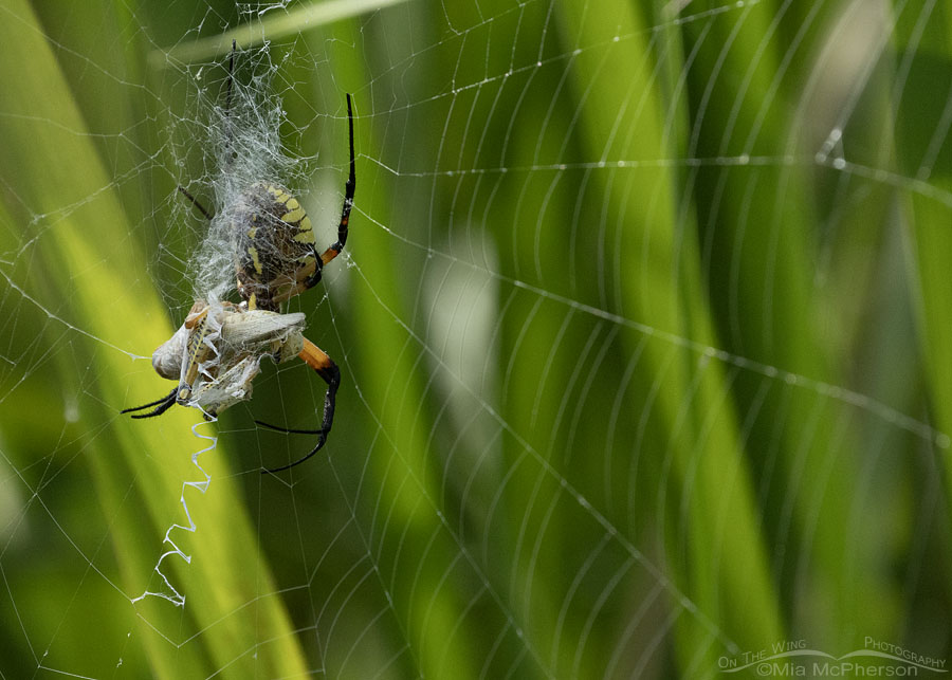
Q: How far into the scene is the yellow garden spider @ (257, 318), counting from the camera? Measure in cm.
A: 12.7
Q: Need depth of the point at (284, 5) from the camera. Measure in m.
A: 0.137
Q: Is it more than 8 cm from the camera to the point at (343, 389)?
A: yes
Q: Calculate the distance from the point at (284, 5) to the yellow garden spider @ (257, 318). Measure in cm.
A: 4.3
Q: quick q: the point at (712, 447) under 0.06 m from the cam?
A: no
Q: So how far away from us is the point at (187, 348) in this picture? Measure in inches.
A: 5.0
